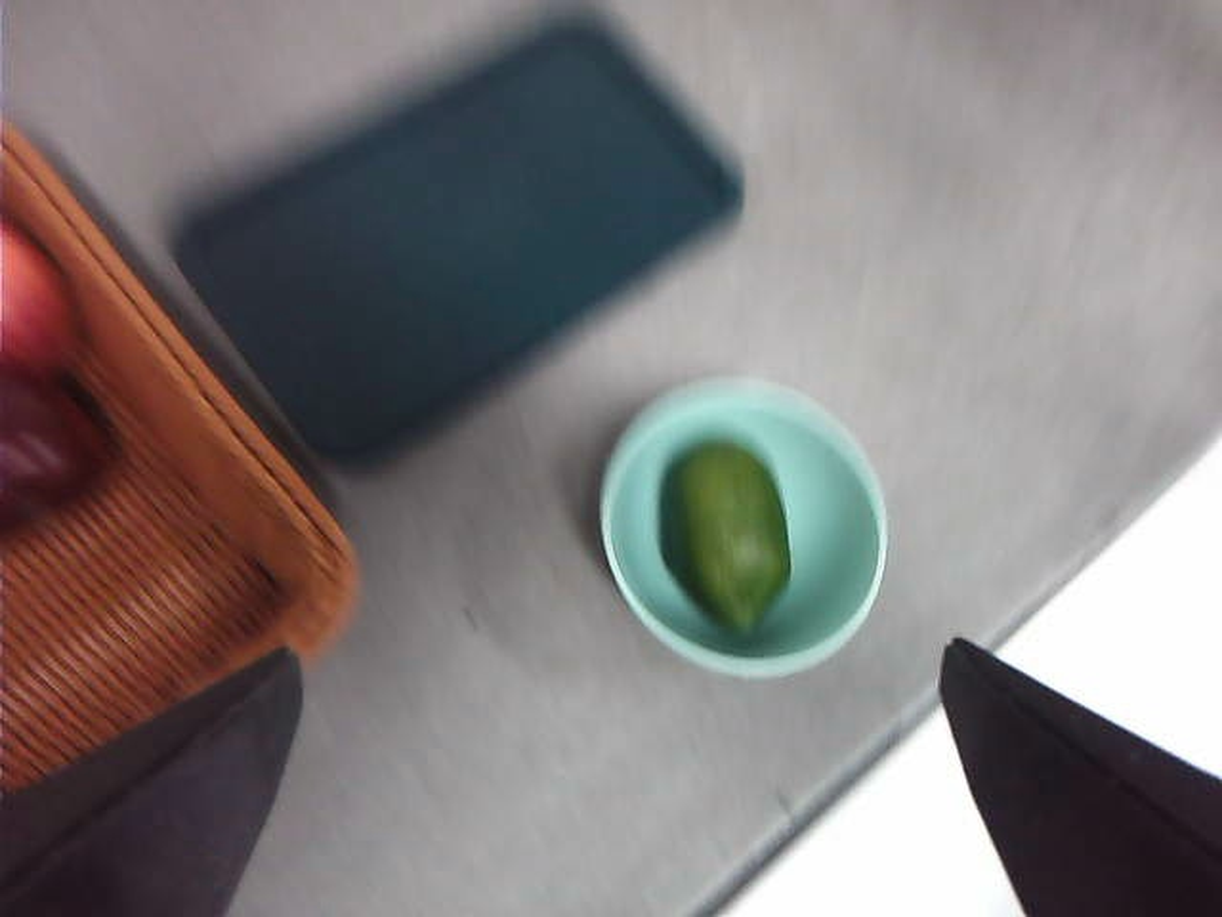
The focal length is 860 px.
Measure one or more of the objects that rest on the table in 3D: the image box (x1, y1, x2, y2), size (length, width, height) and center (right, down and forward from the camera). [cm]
1. mint green bowl: [601, 378, 888, 678]; [13.4, 12.1, 5.2]; [5.5, 3.0, 39.2] cm

